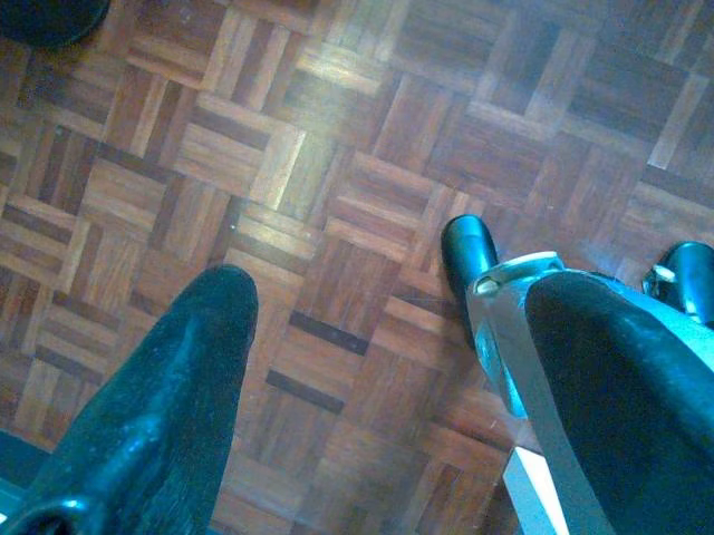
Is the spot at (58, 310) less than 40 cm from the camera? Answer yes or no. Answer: No
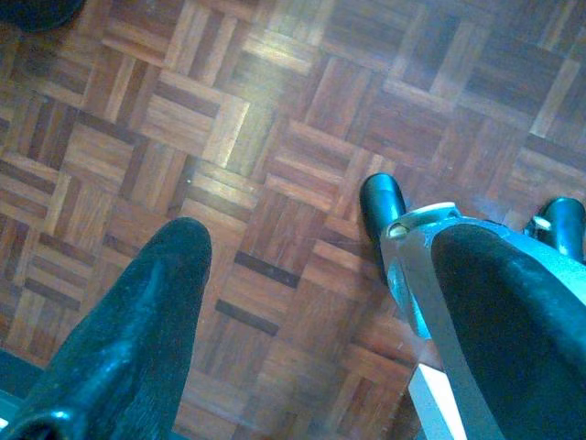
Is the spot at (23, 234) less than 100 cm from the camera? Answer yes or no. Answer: Yes
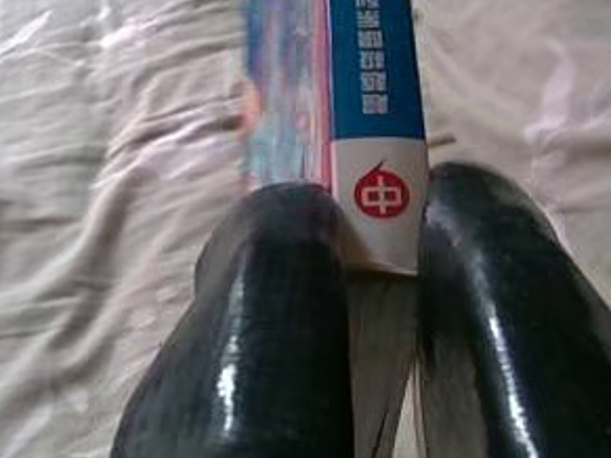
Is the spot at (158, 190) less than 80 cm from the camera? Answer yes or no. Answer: Yes
